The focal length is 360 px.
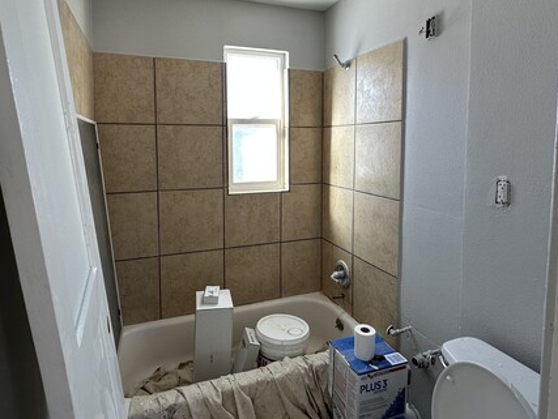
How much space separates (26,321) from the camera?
0.75m

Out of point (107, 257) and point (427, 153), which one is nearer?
point (427, 153)

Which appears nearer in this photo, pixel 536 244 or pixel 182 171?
pixel 536 244

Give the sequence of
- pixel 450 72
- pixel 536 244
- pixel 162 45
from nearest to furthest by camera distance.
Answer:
pixel 536 244
pixel 450 72
pixel 162 45

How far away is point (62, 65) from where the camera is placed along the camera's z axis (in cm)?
92

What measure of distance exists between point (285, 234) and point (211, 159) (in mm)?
728

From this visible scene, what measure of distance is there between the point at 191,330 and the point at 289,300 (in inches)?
26.2

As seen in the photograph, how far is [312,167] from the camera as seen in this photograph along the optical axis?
251 centimetres

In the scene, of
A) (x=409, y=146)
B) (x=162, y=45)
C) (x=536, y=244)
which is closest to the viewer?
(x=536, y=244)

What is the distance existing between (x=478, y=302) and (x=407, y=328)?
47 centimetres

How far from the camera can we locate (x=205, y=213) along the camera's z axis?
2311mm

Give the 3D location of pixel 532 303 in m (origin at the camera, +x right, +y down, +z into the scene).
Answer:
(0.81, 0.29, 1.20)

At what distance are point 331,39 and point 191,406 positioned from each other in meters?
2.17

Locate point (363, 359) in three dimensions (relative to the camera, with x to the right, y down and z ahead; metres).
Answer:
(0.35, 0.60, 1.56)

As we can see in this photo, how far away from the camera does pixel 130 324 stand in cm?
227

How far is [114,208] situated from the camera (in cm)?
210

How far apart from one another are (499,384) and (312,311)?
5.02 feet

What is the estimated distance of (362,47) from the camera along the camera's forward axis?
197cm

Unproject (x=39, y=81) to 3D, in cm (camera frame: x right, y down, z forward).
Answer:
(-46, -25, 67)

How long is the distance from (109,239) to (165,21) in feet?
4.26

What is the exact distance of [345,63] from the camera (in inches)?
83.7

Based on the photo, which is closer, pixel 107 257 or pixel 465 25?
pixel 465 25

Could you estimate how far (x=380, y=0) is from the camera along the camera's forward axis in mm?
1784
